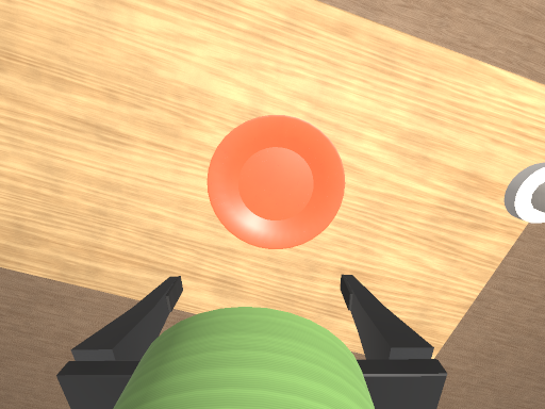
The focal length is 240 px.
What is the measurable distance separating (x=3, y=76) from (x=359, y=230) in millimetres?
550

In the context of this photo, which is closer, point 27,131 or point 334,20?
point 334,20

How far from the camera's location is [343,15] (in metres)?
0.293

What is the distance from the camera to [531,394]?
1.490 metres

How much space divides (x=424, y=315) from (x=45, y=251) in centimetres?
67.9

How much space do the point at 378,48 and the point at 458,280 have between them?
399 millimetres

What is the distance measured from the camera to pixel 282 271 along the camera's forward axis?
1.342 feet

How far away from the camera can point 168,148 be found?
1.132 feet

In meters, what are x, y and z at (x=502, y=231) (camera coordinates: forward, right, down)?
(0.383, 0.374, 0.044)

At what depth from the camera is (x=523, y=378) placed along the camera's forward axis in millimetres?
1447

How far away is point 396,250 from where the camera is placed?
0.396 meters

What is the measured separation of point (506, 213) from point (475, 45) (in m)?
0.906

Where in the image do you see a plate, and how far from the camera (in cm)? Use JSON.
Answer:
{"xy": [276, 181], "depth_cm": 35.5}

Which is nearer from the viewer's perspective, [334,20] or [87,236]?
[334,20]

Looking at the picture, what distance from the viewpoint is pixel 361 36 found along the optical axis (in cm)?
30.0

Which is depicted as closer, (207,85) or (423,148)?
(207,85)

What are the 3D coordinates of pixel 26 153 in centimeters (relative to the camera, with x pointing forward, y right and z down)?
(34.9, -36.4, -7.5)

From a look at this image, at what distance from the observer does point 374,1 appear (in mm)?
858
